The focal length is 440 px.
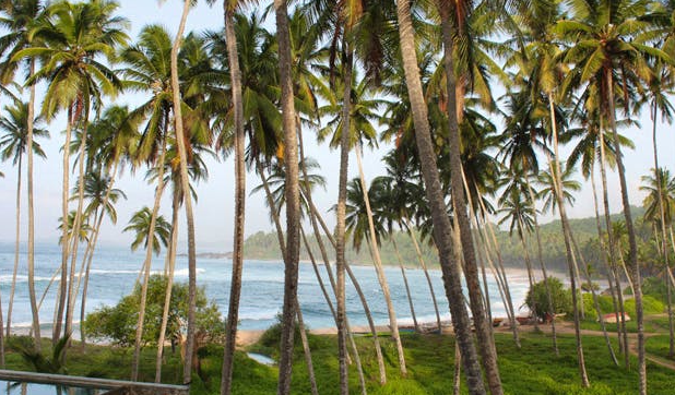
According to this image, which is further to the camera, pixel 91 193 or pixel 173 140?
pixel 91 193

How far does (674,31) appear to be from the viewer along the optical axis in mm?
13762

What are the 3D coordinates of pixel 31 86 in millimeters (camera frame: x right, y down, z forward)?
(-10156, -3676, 14945)

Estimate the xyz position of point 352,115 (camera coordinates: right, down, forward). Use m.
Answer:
(0.59, -3.25, 17.41)

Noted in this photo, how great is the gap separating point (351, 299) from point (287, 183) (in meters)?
67.4

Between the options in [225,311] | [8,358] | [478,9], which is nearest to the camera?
[478,9]

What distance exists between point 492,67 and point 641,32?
4544 mm

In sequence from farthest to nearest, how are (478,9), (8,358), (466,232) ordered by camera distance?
(8,358) → (478,9) → (466,232)

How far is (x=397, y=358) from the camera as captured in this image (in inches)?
780

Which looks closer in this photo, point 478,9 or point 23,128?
point 478,9

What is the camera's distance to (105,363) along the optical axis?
1979 centimetres

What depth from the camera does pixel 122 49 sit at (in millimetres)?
14100

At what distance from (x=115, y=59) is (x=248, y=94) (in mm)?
5540

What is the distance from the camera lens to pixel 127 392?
6235 mm

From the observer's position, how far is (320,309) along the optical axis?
59.0 meters

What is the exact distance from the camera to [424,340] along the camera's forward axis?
26.8 metres

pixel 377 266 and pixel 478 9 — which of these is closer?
pixel 478 9

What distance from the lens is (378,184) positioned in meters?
28.0

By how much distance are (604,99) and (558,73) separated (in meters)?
2.62

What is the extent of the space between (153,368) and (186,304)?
2.88 m

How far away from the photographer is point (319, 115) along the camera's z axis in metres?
18.6

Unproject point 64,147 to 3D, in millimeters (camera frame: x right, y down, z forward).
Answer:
(-8907, -1623, 14697)

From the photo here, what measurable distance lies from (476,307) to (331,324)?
4320 cm
